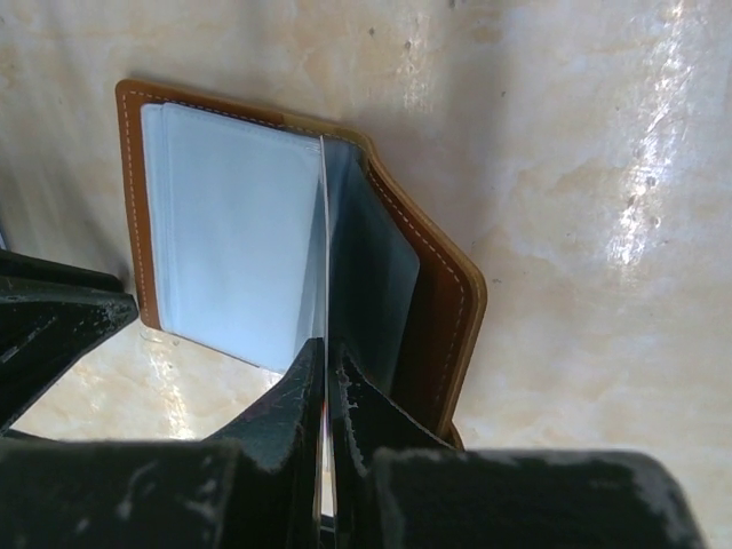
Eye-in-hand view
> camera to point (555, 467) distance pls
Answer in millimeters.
33 millimeters.
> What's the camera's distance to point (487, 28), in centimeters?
12.7 centimeters.
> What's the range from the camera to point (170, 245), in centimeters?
17.8 centimeters.
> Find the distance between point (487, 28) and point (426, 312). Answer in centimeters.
7.7 centimeters.
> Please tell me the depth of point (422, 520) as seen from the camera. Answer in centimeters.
3.1 centimeters.
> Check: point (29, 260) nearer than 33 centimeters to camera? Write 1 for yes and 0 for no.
1
